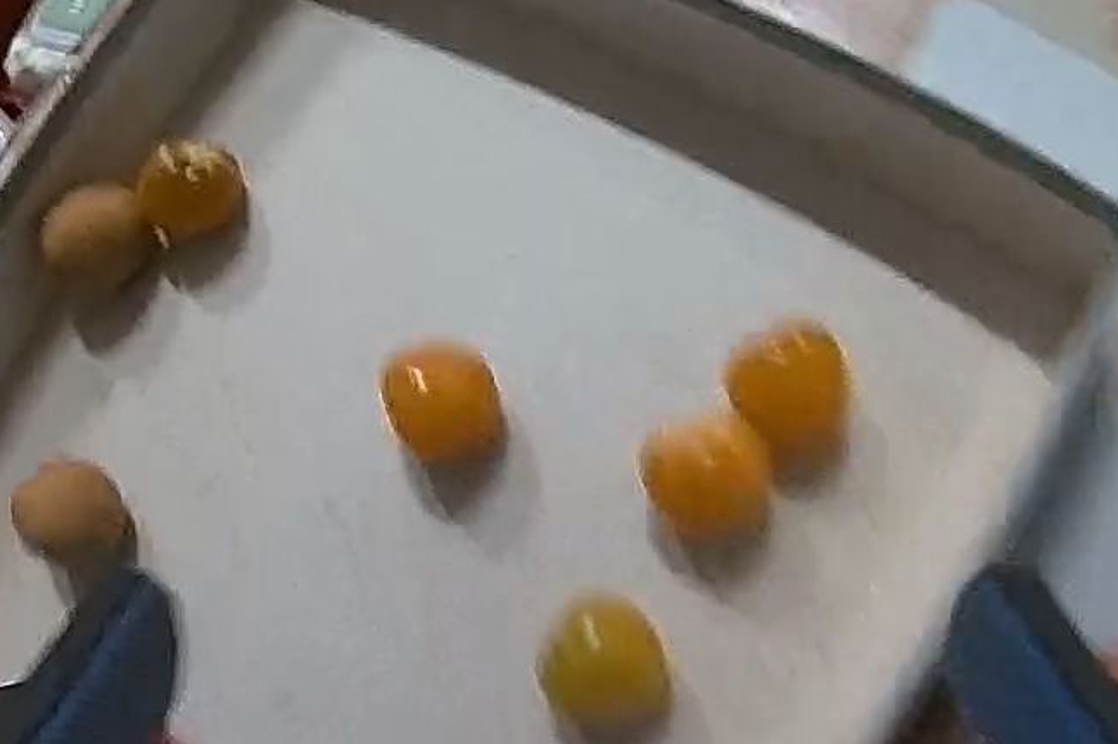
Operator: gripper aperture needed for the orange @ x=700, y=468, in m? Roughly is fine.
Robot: About 0.02 metres, judging by the image.
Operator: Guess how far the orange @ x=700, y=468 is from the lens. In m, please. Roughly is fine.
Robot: Roughly 0.18 metres from the viewpoint.
